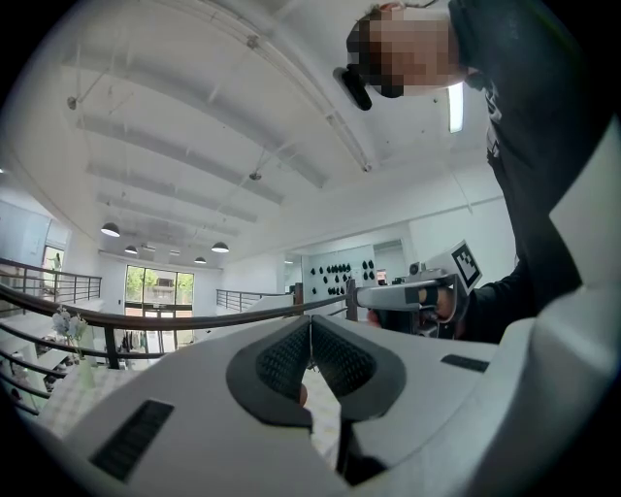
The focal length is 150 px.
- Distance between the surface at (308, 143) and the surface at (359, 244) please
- 3.36 metres.
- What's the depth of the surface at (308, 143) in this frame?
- 2.41 metres.
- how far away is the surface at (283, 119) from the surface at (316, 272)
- 4.82 metres.
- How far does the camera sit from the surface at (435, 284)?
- 0.15 metres.
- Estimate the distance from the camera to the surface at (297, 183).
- 3.59 metres.
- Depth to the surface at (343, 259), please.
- 5.00 metres.
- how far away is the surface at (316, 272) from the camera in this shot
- 5.59 metres.
